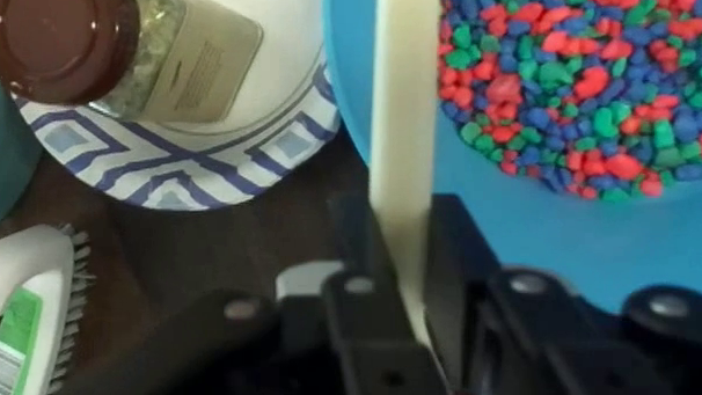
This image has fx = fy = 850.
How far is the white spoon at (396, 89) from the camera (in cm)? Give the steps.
True size ≈ 1.1 cm
Edge pixels: (374, 89), (437, 90)
Apparent size = √((437 - 374)² + (90 - 89)²) = 63 px
Depth = focal length · true size / apparent size = 850 · 1.1 / 63 = 14.8 cm
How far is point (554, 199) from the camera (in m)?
0.283
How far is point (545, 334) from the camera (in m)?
0.111
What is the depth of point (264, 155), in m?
0.289
